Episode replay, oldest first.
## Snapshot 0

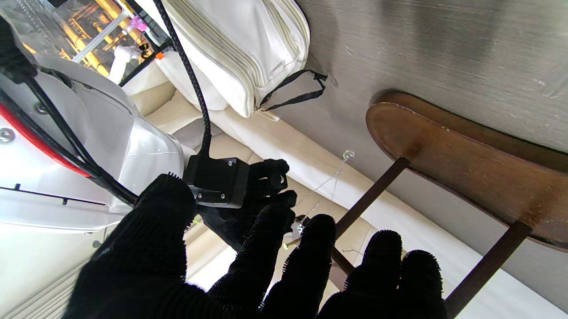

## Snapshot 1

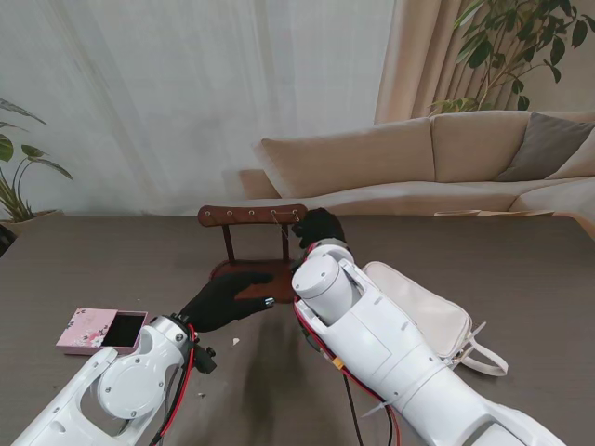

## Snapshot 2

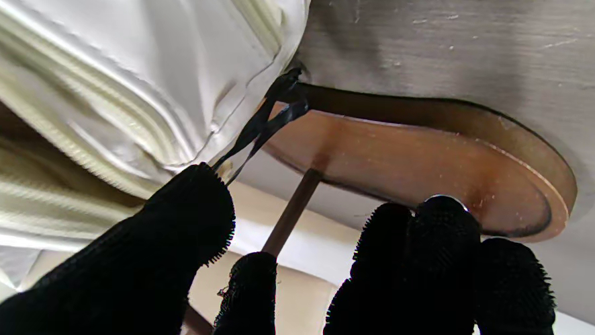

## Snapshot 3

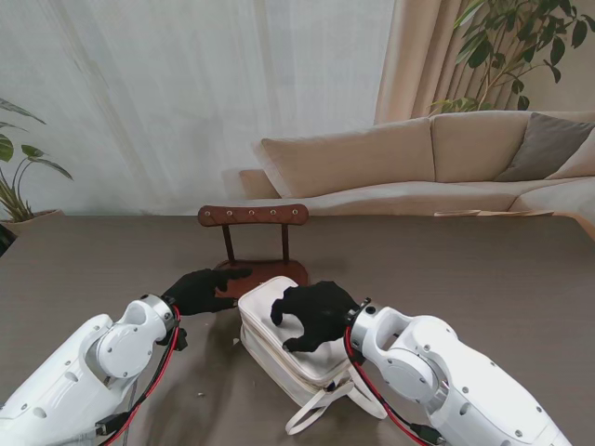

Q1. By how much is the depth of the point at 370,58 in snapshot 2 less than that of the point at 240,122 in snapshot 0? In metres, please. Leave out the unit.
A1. 0.54

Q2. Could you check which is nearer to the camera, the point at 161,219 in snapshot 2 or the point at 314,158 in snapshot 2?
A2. point at 161,219 in snapshot 2

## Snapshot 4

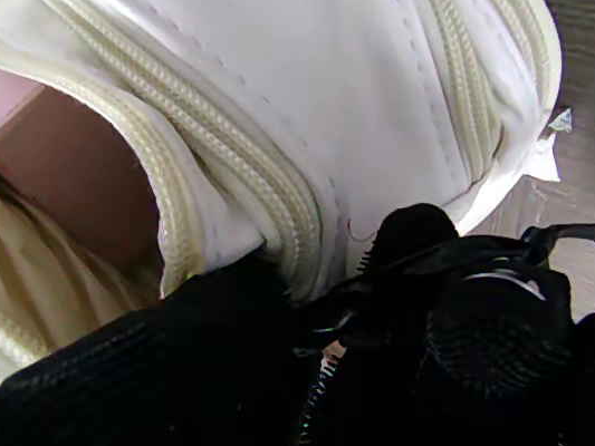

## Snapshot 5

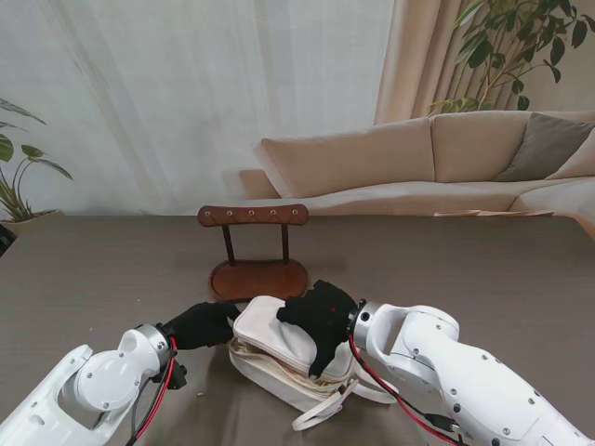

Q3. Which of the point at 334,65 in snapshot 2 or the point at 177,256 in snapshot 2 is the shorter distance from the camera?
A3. point at 177,256 in snapshot 2

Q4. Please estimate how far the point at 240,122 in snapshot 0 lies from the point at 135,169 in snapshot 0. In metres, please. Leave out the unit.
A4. 0.53

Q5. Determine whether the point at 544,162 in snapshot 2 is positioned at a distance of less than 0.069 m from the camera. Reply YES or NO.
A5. NO

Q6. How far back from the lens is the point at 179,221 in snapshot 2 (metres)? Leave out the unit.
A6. 0.07

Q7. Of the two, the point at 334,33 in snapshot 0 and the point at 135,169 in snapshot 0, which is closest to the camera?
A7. point at 135,169 in snapshot 0

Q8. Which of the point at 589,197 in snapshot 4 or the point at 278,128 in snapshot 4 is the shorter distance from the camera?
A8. point at 278,128 in snapshot 4

